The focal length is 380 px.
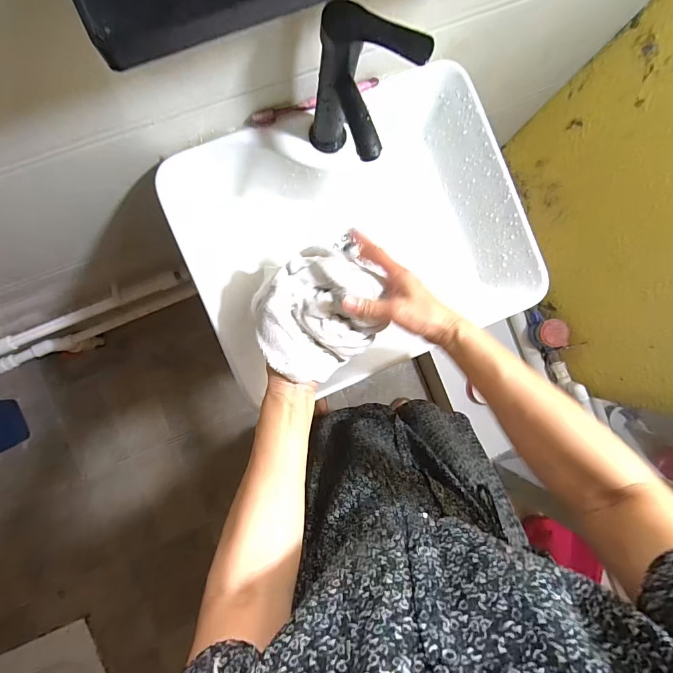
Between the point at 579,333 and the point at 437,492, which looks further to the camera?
the point at 579,333

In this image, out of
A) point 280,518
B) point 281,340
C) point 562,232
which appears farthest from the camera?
point 562,232

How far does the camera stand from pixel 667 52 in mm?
646

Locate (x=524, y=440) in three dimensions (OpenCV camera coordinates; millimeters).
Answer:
(185, 102, 370)

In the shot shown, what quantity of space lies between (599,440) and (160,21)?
0.457 metres

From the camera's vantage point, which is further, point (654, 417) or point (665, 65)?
point (654, 417)

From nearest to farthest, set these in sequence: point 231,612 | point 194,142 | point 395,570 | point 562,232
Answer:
point 395,570 → point 231,612 → point 194,142 → point 562,232

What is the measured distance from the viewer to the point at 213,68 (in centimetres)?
40.6

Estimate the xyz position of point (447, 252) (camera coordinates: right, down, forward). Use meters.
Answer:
(0.198, -0.150, 0.674)

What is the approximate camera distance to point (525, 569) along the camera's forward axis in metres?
0.259

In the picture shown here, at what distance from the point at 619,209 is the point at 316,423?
837 millimetres

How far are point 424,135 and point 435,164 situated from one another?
0.166 ft

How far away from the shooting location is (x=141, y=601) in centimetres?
122.9

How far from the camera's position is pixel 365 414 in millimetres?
926

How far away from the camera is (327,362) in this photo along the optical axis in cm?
47.3

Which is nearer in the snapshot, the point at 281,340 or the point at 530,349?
the point at 281,340

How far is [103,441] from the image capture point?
4.160ft

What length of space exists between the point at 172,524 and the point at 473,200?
1370mm

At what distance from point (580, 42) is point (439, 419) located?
806mm

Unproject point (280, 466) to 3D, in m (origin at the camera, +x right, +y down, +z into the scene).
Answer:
(-0.060, 0.139, 0.402)

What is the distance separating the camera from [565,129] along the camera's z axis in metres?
0.894

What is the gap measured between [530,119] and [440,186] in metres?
0.540

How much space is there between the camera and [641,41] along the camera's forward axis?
67.8cm
